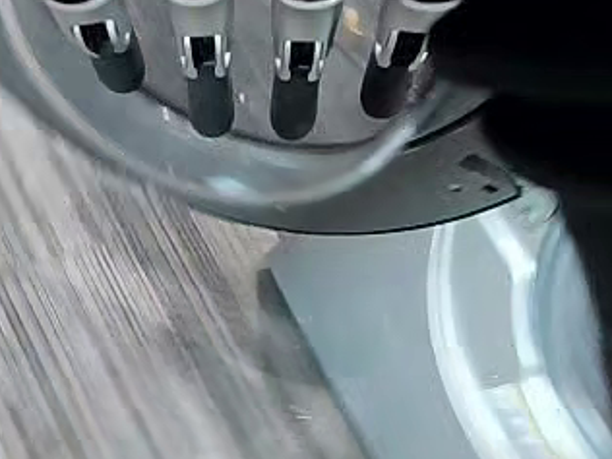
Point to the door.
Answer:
(270, 144)

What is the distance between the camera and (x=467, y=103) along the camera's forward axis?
0.339m

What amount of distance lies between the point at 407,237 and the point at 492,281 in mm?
75

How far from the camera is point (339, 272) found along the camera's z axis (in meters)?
0.583

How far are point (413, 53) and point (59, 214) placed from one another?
1.809ft

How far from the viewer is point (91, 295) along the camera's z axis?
604 millimetres

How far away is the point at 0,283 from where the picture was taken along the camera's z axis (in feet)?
1.873

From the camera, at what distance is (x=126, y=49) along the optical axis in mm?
144

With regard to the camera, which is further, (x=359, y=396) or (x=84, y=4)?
(x=359, y=396)

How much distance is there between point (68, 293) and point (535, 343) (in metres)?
0.430

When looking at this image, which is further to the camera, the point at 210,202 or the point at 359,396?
the point at 359,396

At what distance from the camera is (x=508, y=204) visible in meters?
0.420

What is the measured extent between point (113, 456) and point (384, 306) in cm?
28.9

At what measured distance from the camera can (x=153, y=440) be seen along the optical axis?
1.893ft

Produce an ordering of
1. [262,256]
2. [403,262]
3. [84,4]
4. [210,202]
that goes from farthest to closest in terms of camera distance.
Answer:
[262,256], [403,262], [210,202], [84,4]

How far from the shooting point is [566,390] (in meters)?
0.453

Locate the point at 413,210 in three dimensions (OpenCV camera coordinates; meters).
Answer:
(0.073, -0.013, 0.419)

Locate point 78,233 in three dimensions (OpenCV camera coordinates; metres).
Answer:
(-0.241, 0.004, 0.623)
